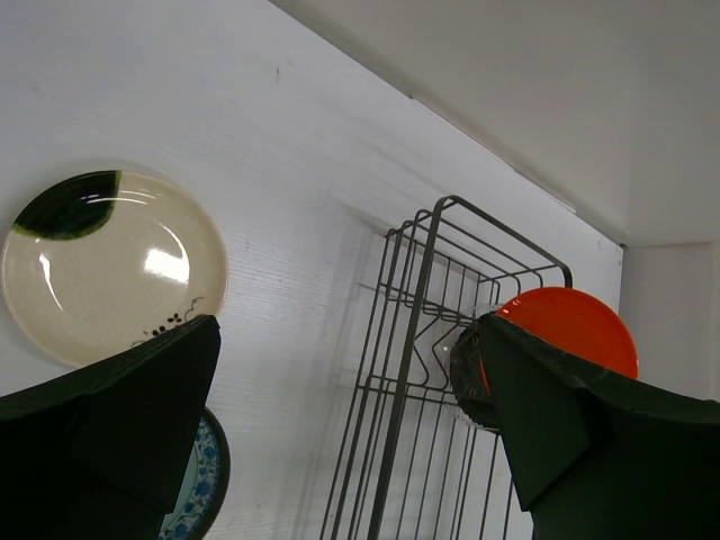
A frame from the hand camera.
Right now, the dish rack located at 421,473 is 44 centimetres from the gripper tips.
The straight-line distance between the gripper tips and the orange plate located at 564,315 is 36 centimetres.
Along where the gripper points, the separation between its tips and the blue-patterned plate located at 204,488 is 1 centimetre.
In the pointing direction, the distance still to close between the jaws and the cream plate located at 116,258 is 14 centimetres.
Measured sideways from the fingers, the position of the blue-patterned plate located at 204,488 is 13 centimetres to the left.
